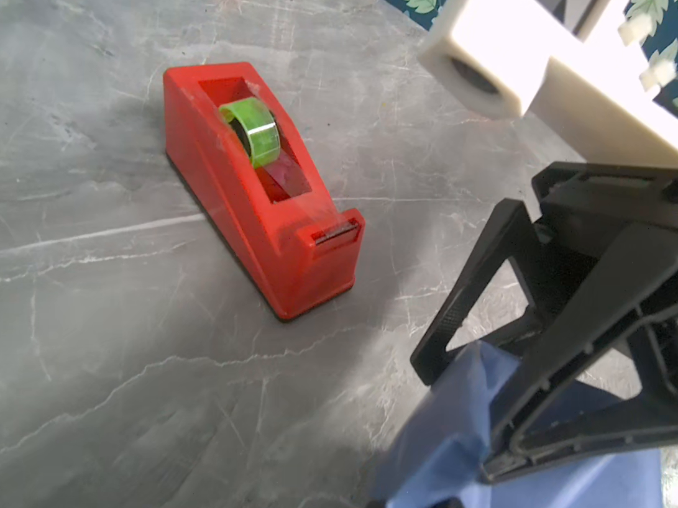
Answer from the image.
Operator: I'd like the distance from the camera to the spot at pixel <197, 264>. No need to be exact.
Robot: 290 mm
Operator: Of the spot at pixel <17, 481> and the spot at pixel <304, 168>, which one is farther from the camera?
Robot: The spot at pixel <304, 168>
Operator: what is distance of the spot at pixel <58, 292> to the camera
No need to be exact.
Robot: 261 mm
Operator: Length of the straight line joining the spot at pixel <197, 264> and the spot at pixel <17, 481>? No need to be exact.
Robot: 131 mm
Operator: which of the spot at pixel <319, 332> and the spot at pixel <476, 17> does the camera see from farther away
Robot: The spot at pixel <319, 332>
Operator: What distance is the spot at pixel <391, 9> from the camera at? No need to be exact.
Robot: 596 mm
